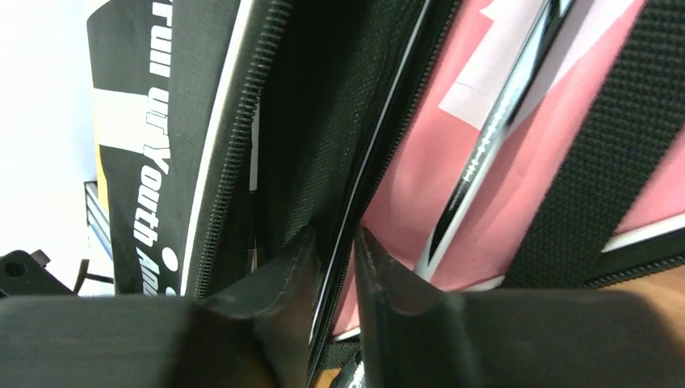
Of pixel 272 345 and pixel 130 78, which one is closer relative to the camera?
pixel 272 345

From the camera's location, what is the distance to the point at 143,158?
6.04 inches

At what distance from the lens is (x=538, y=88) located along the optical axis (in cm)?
9.3

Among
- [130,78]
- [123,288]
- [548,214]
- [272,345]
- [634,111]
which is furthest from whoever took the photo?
[123,288]

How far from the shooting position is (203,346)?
41 millimetres

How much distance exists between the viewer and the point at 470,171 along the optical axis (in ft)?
0.366

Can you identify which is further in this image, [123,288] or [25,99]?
[25,99]

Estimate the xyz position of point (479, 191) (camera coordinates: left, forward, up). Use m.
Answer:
(-0.046, 0.112, 0.000)

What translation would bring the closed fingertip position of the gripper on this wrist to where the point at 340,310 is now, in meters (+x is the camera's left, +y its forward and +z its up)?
(-0.007, 0.001, -0.034)

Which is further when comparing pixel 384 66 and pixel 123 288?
pixel 123 288

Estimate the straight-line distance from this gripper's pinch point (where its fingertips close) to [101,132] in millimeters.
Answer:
125

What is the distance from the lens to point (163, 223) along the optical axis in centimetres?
15.5

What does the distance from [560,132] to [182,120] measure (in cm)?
12.2

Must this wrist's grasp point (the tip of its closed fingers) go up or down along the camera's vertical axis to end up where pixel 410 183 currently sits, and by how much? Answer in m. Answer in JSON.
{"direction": "up", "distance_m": 0.021}

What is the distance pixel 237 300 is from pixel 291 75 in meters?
0.080

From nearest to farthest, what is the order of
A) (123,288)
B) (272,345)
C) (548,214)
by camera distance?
(272,345) → (548,214) → (123,288)

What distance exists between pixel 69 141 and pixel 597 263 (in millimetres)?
636

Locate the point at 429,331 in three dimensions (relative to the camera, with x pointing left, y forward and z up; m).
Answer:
(-0.012, 0.045, -0.018)

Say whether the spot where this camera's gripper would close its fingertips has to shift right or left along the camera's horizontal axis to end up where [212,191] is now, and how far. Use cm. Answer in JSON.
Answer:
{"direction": "left", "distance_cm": 3.9}

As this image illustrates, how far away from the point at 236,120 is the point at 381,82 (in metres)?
0.047

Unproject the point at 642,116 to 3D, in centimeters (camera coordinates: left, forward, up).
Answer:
(-7.4, 8.4, 1.8)

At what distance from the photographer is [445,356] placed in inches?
1.72

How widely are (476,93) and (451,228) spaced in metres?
0.046

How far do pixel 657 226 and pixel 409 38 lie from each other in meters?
0.086

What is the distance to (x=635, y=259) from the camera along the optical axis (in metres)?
0.098

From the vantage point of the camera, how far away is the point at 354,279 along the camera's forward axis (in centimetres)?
14.4

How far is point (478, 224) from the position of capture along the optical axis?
0.116 meters
